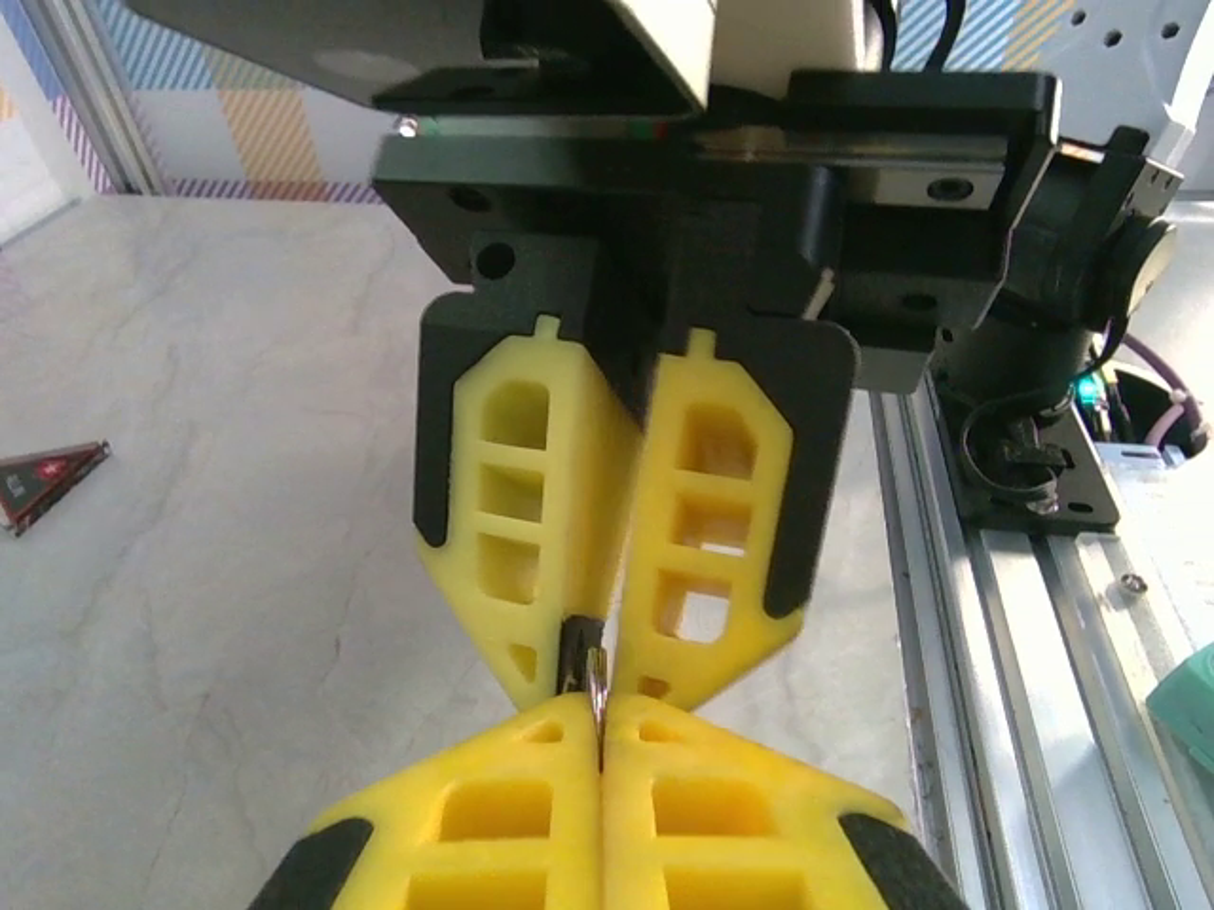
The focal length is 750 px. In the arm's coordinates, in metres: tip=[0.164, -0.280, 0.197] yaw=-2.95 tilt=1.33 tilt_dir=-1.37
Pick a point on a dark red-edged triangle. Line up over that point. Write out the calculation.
Dark red-edged triangle: at (35, 478)
Spot straight below the gripper: below the picture
Error right in the picture ≈ -0.311 m
Error up in the picture ≈ 0.252 m
Picture right, in the arm's axes = (cos(yaw), sin(yaw)) = (cos(-2.95), sin(-2.95)) = (-0.982, -0.190)
Picture up, in the arm's axes = (-sin(yaw), cos(yaw)) = (0.190, -0.982)
Move = error right × picture right + error up × picture up = -0.311 × (-0.982, -0.190) + 0.252 × (0.190, -0.982) = (0.353, -0.188) m
Goal = tip + move = (0.164, -0.280) + (0.353, -0.188) = (0.517, -0.468) m
Length of the move = √(0.353² + (-0.188)²) = 0.400 m
Already lined up (within 0.02 m)? 0.400 ≥ 0.02, so no
